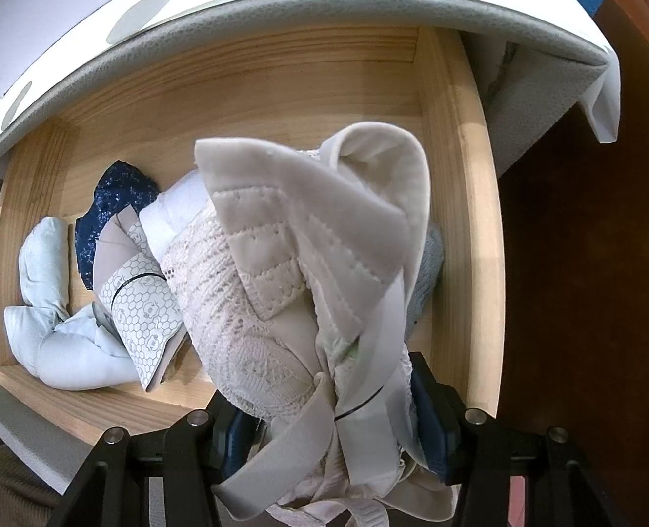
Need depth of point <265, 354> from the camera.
approx. 0.074m

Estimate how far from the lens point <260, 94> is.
approx. 0.207m

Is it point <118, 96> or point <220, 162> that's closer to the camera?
point <220, 162>

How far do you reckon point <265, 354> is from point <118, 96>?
approx. 0.294m

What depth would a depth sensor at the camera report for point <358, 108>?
approx. 0.199m

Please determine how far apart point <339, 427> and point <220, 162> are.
approx. 0.075m

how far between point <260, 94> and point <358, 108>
approx. 0.077m

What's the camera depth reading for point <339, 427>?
approx. 0.076m

